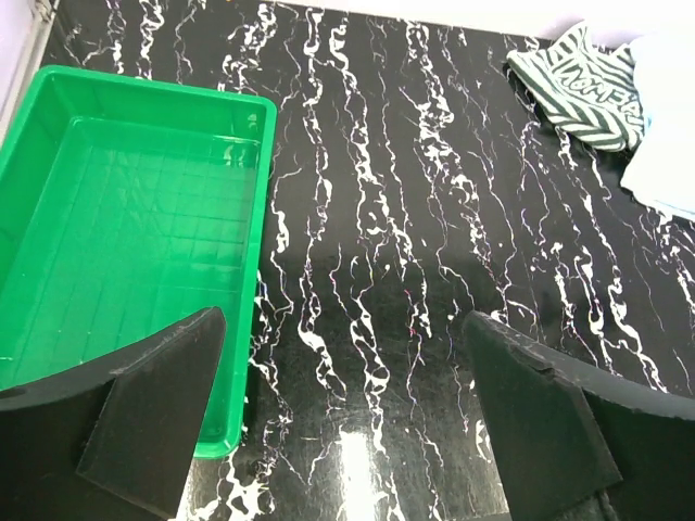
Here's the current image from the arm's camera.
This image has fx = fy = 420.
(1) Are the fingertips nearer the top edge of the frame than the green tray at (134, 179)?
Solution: no
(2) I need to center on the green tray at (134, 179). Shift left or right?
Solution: left
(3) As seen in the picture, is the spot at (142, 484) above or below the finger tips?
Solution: below
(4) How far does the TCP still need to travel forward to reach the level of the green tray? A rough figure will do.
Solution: 293mm
